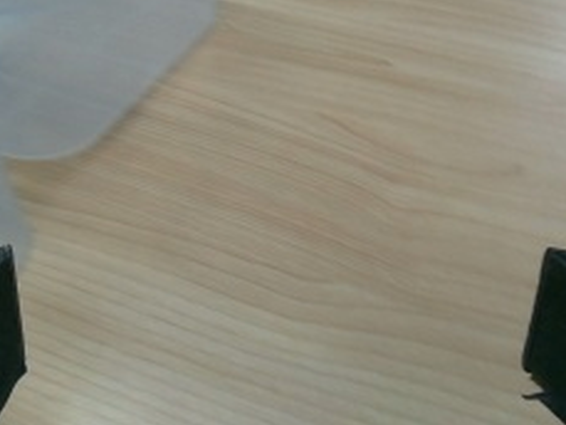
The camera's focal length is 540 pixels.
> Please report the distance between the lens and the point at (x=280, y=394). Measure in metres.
0.184 m
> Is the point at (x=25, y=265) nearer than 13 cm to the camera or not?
no
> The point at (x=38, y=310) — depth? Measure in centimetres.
19.6 cm
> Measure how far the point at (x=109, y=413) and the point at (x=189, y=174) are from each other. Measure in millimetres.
115 mm
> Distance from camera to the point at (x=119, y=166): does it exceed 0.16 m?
yes
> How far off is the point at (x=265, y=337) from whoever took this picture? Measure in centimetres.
19.7 cm
